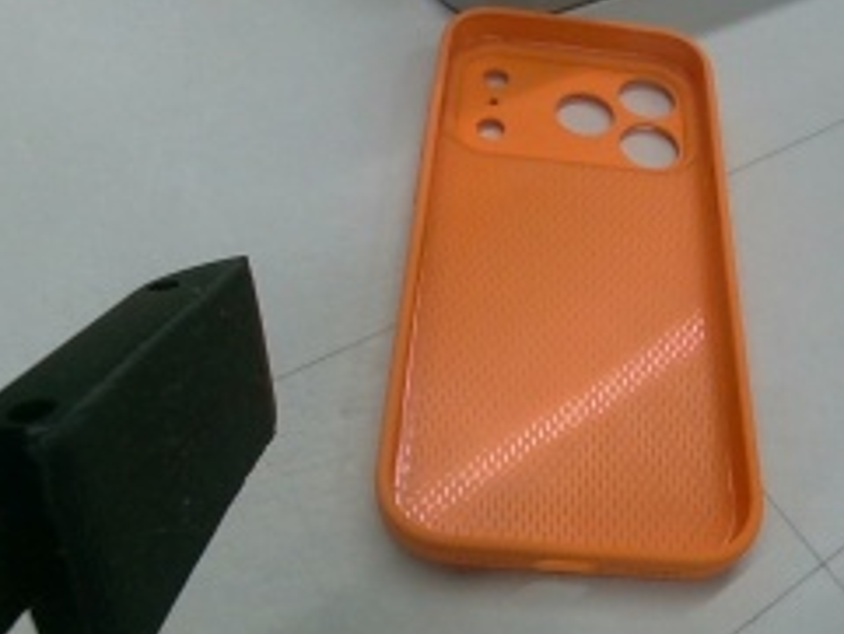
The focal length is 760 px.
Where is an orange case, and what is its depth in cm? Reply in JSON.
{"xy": [569, 443], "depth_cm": 15.9}
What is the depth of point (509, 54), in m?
0.219
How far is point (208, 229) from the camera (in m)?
0.177
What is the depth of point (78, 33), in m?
0.206
